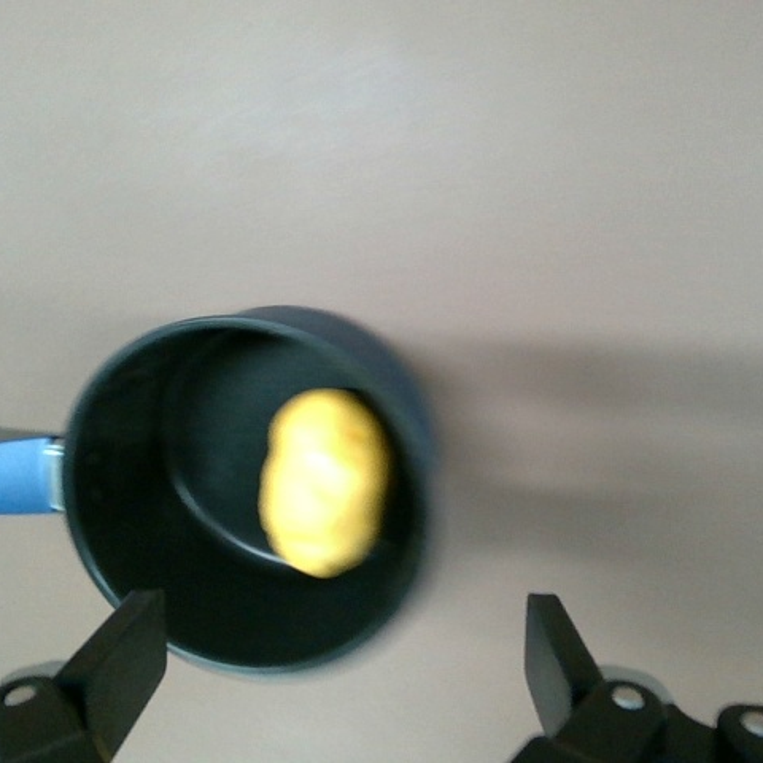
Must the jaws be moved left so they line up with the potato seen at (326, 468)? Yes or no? yes
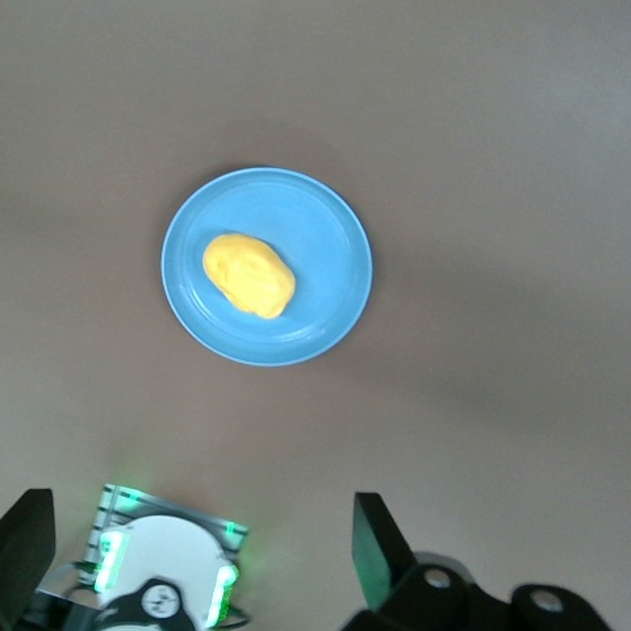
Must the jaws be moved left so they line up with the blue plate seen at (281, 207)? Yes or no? no
